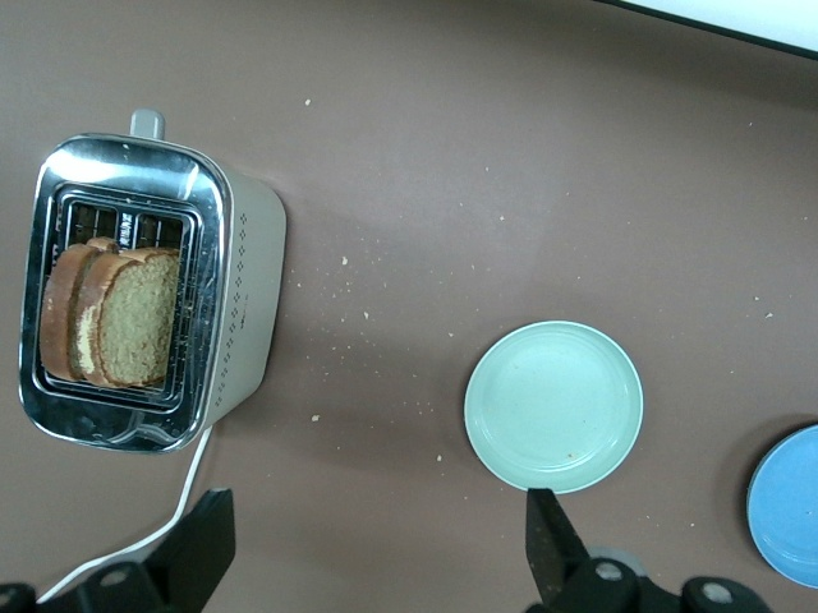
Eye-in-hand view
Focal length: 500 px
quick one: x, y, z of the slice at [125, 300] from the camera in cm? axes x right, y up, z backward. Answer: -20.8, 0.8, -35.6
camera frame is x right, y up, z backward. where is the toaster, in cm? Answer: -20.9, 9.2, -37.2
